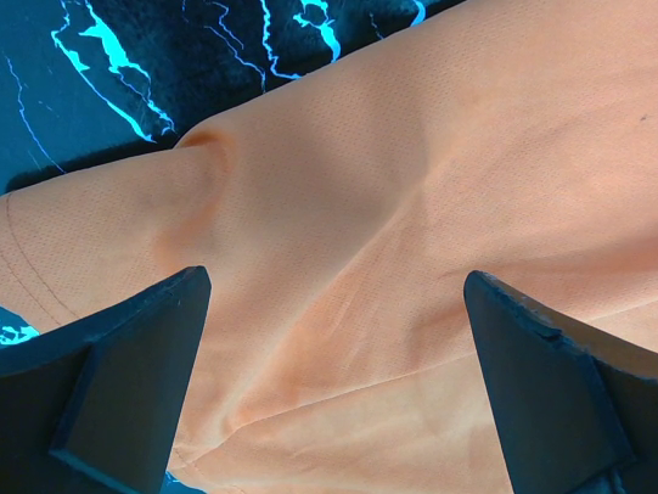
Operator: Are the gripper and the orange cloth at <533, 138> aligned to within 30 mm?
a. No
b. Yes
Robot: a. No
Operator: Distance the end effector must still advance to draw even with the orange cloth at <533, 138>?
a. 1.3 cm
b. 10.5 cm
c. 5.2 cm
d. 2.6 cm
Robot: c. 5.2 cm
